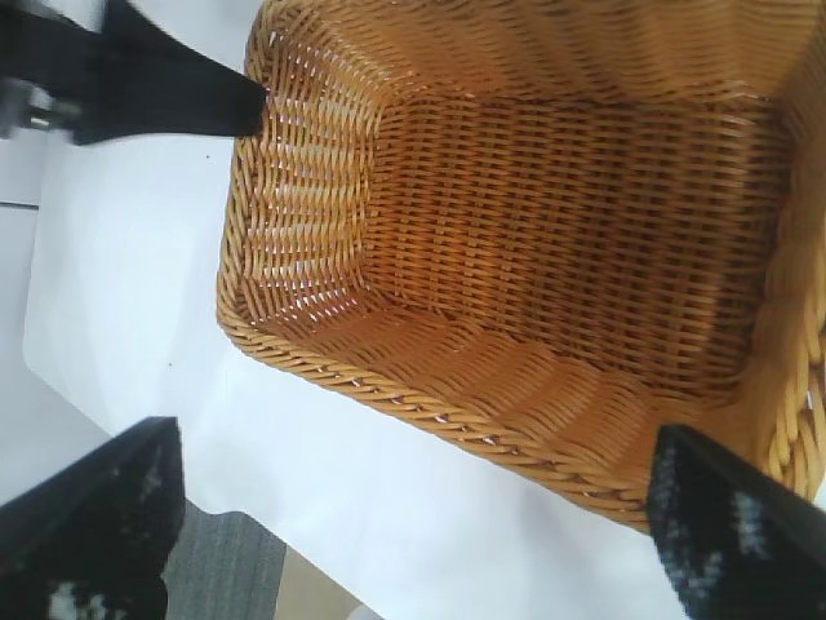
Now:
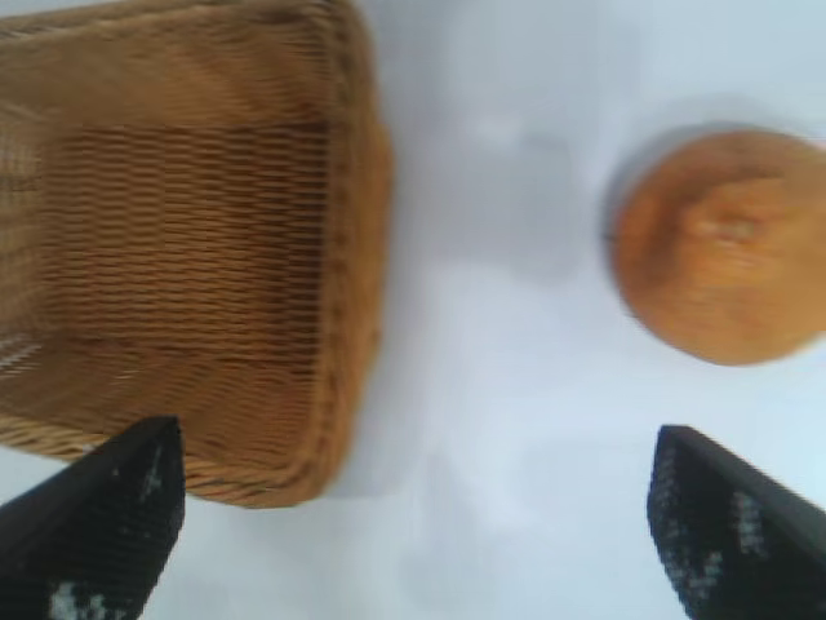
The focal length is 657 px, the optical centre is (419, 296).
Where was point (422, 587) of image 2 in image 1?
out of view
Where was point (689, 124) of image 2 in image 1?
out of view
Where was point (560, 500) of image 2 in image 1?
out of view
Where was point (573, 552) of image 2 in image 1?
out of view
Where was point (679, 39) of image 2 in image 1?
out of view
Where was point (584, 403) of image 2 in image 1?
out of view
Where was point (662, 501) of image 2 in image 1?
on the gripper
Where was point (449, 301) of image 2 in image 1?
out of view
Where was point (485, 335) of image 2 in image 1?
out of view
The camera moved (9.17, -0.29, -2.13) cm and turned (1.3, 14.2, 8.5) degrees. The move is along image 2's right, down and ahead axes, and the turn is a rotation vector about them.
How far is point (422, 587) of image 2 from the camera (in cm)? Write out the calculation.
Same point in image 1: out of view, so can't triangulate
Depth by eye ≈ 32.4 cm
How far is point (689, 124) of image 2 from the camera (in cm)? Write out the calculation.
Same point in image 1: out of view, so can't triangulate
Depth by eye ≈ 27.0 cm
